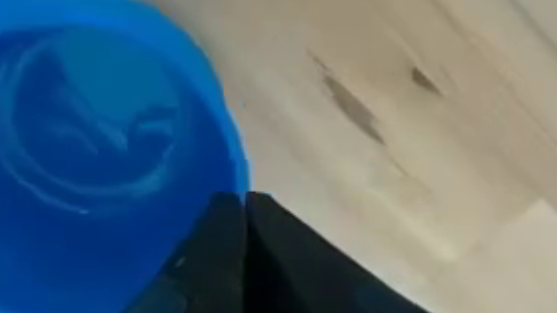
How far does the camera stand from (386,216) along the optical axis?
21.2 cm

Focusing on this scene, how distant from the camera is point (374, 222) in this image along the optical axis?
0.696ft

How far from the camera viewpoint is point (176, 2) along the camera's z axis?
0.172 meters

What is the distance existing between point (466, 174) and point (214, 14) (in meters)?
0.093

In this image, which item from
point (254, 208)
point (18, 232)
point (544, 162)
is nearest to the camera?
point (254, 208)

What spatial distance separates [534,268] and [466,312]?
2.6 centimetres

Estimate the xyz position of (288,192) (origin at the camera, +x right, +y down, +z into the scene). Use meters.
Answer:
(0.002, 0.011, 0.203)

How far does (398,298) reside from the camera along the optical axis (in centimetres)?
7.3

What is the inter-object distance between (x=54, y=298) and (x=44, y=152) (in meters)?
0.040

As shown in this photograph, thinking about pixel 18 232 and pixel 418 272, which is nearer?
pixel 18 232

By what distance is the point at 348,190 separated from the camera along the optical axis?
20.6 cm

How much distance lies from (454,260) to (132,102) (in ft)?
0.393

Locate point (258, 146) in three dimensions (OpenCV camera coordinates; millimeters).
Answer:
(-7, -3, 195)

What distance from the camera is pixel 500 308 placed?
0.768ft

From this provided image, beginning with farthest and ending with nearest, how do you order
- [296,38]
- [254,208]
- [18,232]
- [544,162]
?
[544,162]
[296,38]
[18,232]
[254,208]

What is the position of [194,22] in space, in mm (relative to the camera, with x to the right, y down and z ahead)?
(-23, -37, 175)

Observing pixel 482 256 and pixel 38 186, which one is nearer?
pixel 38 186

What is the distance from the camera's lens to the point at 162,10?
0.172 m

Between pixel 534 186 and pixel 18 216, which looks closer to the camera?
pixel 18 216

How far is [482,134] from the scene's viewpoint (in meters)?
0.202

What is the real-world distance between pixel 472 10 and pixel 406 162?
4.9 cm

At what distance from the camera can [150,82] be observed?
166mm
